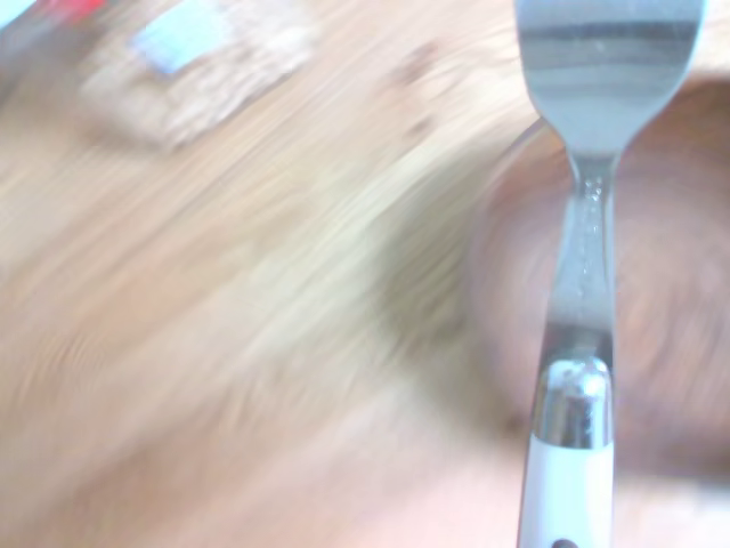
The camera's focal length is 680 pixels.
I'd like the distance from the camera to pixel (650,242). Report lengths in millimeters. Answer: 340 millimeters
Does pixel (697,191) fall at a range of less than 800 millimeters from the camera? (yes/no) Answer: yes
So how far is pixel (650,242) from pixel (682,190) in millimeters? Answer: 30 millimeters
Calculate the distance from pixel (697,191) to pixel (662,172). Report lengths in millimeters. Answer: 19 millimeters
